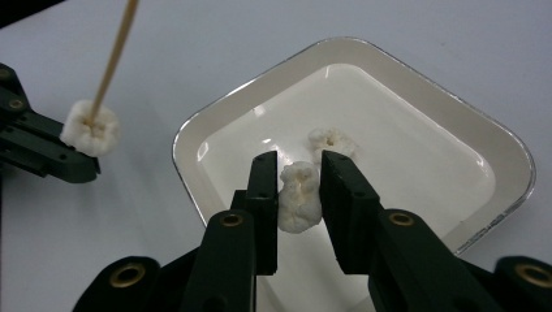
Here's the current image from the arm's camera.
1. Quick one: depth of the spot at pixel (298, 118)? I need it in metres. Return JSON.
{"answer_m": 0.189}
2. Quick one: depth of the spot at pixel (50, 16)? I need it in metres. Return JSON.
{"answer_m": 0.367}
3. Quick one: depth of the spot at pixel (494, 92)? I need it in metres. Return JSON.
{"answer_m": 0.172}
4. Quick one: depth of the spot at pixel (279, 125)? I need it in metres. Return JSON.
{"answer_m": 0.189}
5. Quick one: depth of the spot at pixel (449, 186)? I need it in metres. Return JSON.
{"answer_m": 0.144}
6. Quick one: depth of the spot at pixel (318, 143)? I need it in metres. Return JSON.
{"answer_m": 0.162}
